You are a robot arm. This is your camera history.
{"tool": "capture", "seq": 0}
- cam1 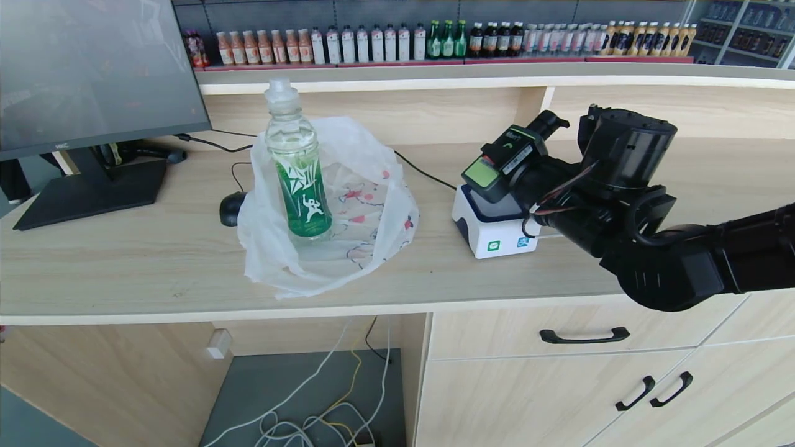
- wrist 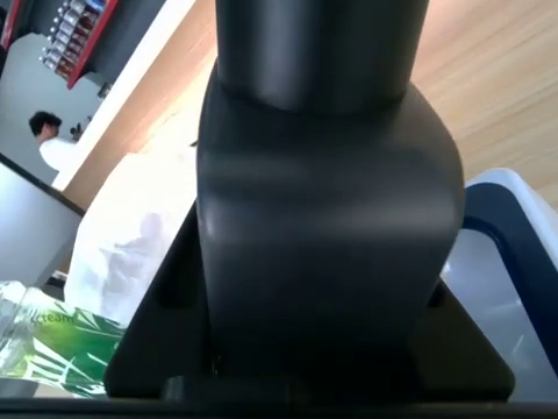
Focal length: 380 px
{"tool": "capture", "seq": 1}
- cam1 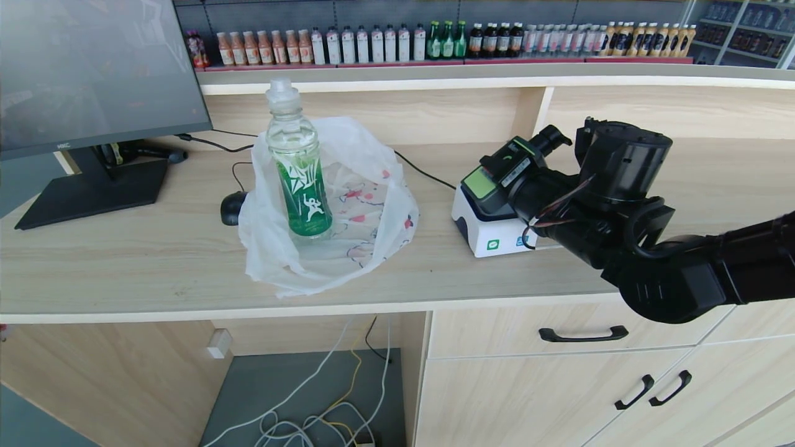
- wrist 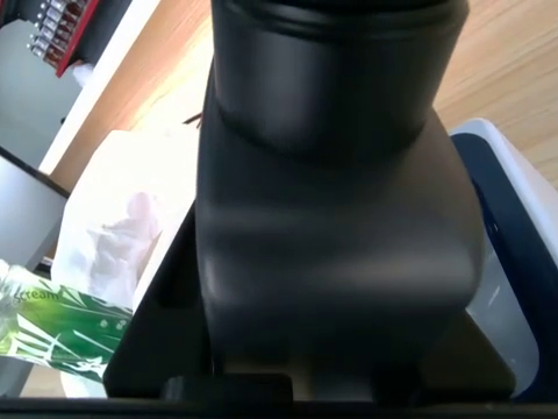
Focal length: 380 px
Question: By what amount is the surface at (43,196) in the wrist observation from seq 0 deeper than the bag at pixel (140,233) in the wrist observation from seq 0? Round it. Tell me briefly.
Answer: 20 cm farther.

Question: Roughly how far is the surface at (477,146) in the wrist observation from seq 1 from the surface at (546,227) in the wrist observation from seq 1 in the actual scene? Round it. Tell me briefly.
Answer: 4 cm

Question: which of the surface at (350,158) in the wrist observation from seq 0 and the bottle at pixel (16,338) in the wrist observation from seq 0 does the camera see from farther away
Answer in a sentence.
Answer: The bottle at pixel (16,338) in the wrist observation from seq 0 sits farther back.

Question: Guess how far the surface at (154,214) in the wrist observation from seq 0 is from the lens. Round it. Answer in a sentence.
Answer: It's roughly 37 cm from the lens.

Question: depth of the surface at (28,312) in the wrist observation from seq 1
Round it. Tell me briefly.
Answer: 26 cm, roughly.

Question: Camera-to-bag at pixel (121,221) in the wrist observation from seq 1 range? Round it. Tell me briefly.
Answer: Close to 39 cm.

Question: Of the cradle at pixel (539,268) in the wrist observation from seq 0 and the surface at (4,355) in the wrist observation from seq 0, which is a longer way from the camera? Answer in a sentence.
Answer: The surface at (4,355) in the wrist observation from seq 0 is further away.

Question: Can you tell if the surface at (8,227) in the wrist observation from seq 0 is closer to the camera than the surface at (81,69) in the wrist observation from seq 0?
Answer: Yes

